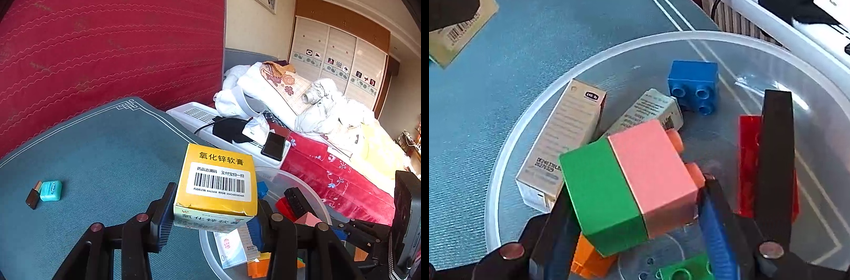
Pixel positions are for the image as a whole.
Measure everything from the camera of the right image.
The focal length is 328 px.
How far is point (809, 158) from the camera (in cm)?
18.9
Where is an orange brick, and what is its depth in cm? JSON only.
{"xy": [591, 260], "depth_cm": 14.8}
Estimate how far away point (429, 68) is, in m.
0.362
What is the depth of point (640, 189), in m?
0.098
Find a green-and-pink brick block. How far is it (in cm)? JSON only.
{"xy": [635, 187], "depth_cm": 9.8}
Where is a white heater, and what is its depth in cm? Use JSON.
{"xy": [800, 40], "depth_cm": 42.9}
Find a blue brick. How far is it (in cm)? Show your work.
Location: (694, 85)
Endpoints: (692, 111), (692, 60)
Span in the image = 111 − 60 = 51 px
Real span ≈ 3.5 cm
Depth = focal length × real span ÷ span in the image = 328 × 3.5 ÷ 51 = 22.5 cm
